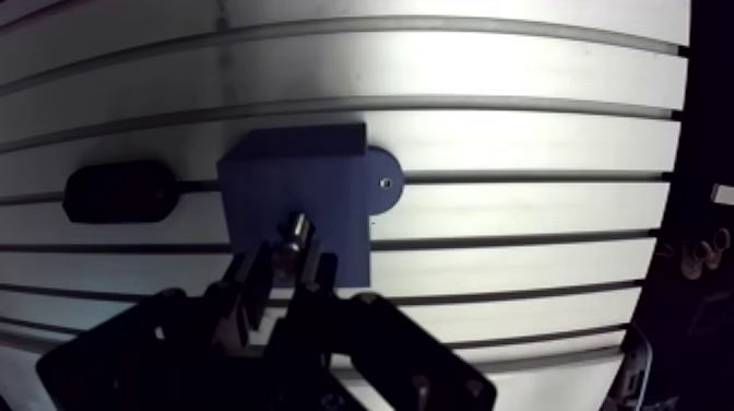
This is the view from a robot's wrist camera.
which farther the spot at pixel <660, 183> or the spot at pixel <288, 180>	The spot at pixel <660, 183>
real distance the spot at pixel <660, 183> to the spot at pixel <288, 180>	28 cm
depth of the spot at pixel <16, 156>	27 cm
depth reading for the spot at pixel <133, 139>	26 cm
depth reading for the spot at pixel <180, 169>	27 cm
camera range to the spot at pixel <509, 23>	23 cm
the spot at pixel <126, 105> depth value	25 cm
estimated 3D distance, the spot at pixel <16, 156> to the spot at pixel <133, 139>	14 cm
